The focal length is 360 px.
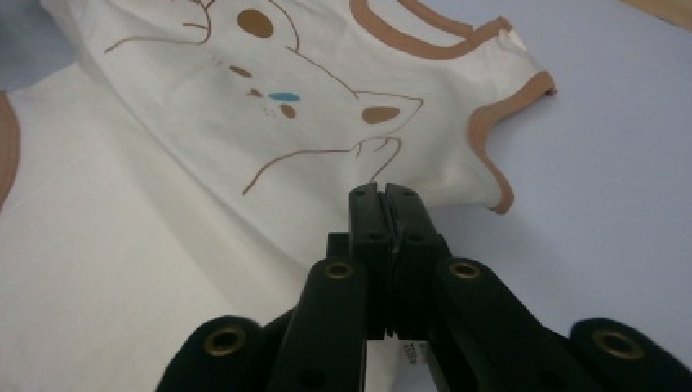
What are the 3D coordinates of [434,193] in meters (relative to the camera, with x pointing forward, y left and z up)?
(0.177, -0.045, 0.001)

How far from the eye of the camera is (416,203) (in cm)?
9.4

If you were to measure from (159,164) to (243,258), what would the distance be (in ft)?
0.27

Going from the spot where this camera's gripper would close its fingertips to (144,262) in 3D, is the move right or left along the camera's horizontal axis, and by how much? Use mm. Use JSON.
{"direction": "left", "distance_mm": 111}

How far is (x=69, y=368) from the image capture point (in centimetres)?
15.8

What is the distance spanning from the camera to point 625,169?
0.652 feet

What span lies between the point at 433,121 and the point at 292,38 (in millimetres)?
112

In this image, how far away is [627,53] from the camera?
24.0cm

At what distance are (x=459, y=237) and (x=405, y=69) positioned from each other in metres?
0.12

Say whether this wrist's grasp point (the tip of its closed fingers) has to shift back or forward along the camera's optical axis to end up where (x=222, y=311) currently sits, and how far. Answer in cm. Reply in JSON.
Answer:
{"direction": "forward", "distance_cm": 5.5}

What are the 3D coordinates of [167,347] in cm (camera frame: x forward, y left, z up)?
(16.1, 8.1, -6.9)

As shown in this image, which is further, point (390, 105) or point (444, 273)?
point (390, 105)

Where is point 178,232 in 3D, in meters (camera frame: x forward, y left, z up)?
(0.186, 0.088, -0.020)

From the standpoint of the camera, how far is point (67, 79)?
24.1 centimetres

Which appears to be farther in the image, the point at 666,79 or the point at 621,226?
the point at 666,79

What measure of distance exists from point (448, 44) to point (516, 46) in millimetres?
45

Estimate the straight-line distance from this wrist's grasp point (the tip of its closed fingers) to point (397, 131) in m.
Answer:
0.10

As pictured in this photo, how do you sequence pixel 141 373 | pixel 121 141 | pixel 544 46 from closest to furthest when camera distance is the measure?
pixel 141 373, pixel 121 141, pixel 544 46

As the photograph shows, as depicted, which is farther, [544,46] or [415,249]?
[544,46]

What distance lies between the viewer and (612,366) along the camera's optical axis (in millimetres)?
52

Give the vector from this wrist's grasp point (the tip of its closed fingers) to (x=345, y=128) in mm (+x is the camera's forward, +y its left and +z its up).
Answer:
(90, 9, 45)

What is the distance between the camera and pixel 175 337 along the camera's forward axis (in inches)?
6.42

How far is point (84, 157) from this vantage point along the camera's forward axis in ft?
0.69

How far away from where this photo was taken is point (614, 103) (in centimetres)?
22.1

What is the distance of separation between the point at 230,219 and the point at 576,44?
25.7 cm

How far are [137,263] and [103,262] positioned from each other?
0.02 m

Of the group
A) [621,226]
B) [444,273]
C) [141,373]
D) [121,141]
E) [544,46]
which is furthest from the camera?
[544,46]
